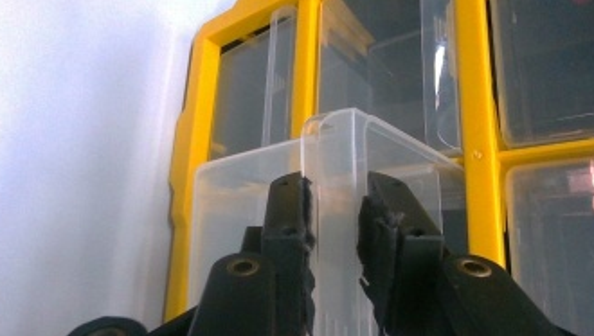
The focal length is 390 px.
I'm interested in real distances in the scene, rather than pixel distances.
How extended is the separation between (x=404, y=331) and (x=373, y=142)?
0.057m

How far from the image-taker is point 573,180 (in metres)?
0.145

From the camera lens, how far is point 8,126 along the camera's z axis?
0.211 meters

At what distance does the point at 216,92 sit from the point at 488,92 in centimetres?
19.4

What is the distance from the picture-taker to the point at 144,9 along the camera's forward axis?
0.944 feet

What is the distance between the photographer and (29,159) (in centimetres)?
21.7

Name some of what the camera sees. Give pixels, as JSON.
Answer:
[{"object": "clear drawer", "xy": [348, 150]}]

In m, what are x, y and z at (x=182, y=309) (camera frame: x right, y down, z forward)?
(-0.073, 0.091, 0.245)

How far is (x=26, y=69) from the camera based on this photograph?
0.222 m

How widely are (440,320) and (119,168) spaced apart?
9.27 inches

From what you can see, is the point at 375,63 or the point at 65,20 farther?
the point at 65,20

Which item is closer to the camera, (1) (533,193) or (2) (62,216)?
(1) (533,193)

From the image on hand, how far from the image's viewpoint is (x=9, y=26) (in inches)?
8.64

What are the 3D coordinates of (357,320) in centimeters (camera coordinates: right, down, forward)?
(1.4, 3.6, 9.2)

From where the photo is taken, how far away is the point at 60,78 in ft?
0.773

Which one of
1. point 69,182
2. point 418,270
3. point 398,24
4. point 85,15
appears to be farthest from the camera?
point 85,15

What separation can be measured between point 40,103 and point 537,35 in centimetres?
25.6

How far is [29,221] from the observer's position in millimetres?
212
